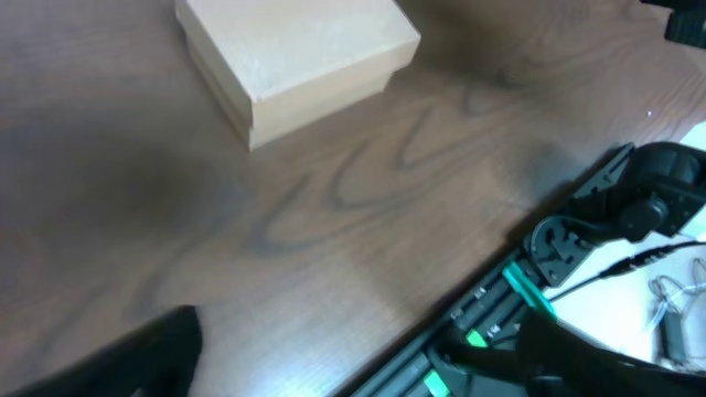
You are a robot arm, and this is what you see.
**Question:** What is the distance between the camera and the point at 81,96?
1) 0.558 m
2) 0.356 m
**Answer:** 2

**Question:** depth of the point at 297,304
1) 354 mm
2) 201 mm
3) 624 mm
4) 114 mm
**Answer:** 1

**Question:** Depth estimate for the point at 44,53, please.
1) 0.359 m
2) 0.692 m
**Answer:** 1

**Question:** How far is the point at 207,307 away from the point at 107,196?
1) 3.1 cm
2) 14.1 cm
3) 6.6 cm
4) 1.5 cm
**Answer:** 2

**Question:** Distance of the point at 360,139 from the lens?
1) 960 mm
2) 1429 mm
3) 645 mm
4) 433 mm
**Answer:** 4

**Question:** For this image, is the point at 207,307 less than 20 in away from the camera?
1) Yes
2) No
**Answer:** 1

